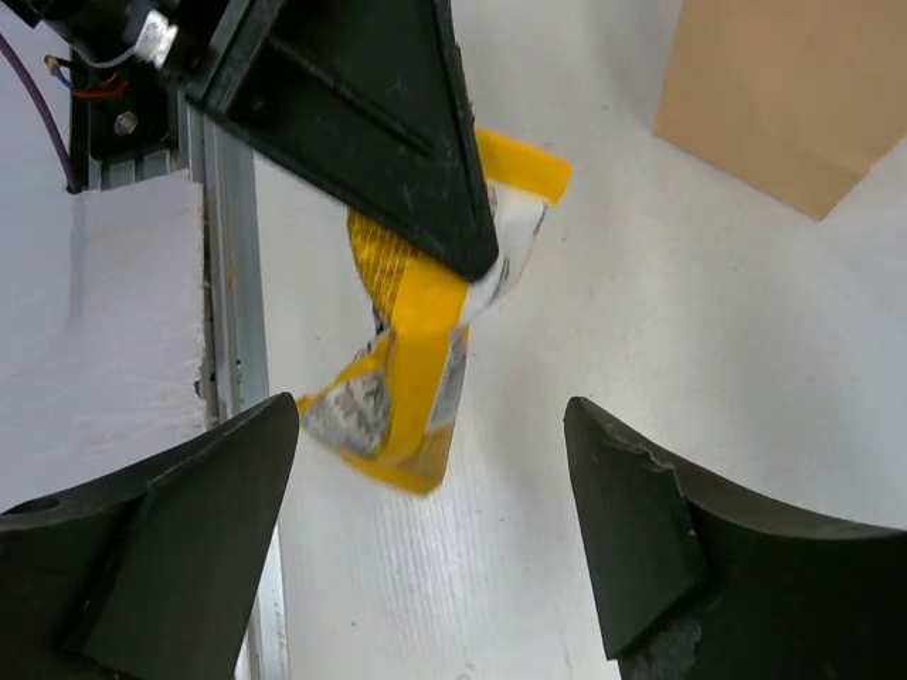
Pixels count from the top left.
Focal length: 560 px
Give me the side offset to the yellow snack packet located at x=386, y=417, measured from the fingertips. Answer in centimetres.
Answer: 1.5 centimetres to the left
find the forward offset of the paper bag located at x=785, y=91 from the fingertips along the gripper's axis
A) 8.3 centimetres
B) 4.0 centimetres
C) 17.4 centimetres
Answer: C
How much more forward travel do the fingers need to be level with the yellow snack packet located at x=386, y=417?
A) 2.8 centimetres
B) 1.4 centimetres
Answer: B
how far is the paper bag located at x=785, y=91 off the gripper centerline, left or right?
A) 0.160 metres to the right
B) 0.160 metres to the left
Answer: A
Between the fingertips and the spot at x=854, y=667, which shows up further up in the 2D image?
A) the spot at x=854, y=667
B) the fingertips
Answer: B
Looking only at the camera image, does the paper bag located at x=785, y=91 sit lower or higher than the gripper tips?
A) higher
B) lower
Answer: A
